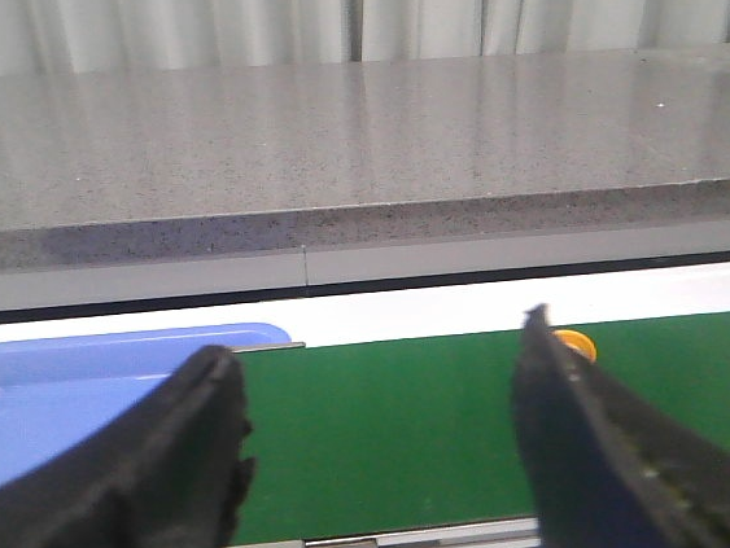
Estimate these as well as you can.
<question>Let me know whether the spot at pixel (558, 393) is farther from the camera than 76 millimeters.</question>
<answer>yes</answer>
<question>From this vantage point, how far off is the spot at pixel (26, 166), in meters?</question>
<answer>0.716 meters</answer>
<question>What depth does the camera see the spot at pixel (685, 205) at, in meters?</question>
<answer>0.619 meters</answer>
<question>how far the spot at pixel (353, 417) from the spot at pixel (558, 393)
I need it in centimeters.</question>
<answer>29.8 centimeters</answer>
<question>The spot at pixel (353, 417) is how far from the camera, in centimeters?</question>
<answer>38.5 centimeters</answer>
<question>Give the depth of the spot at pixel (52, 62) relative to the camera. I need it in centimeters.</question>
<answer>117.8 centimeters</answer>
